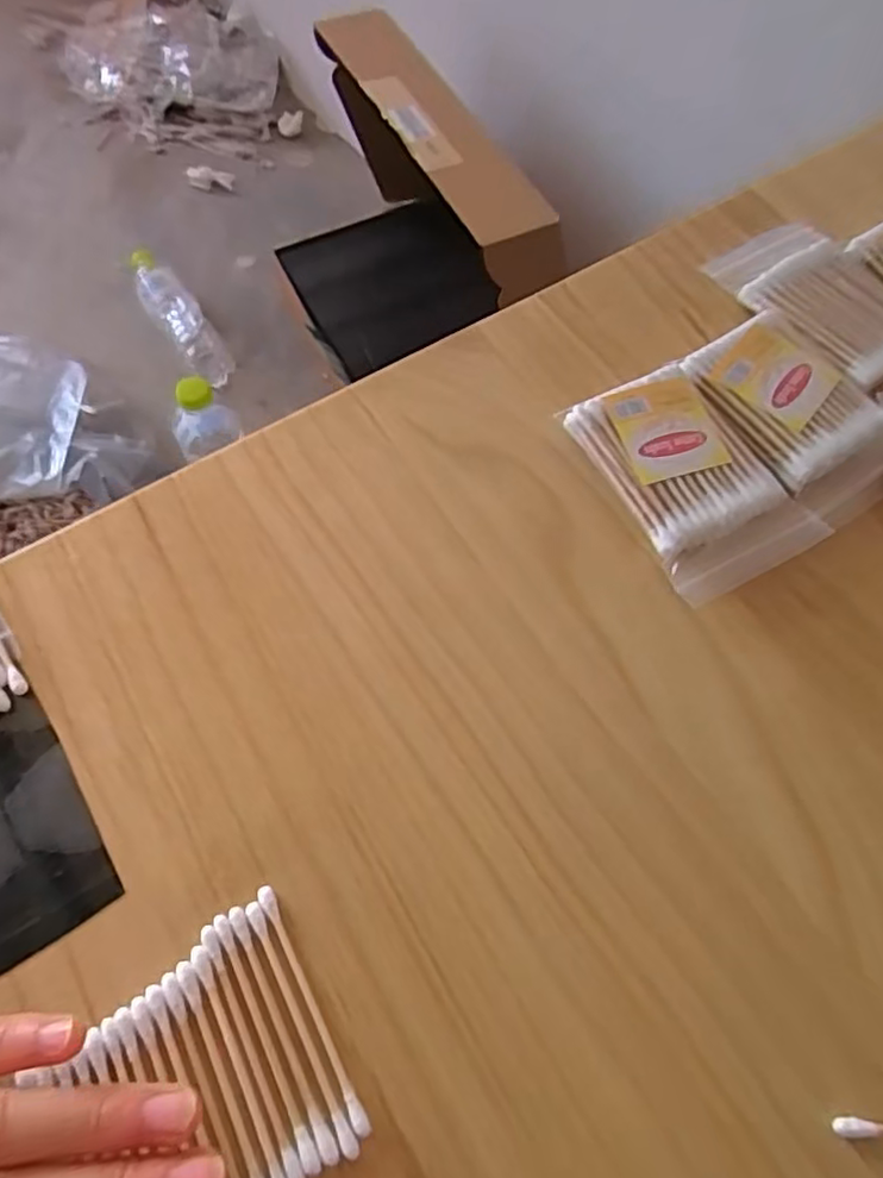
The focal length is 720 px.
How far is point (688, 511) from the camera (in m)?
0.275
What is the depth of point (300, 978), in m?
0.209
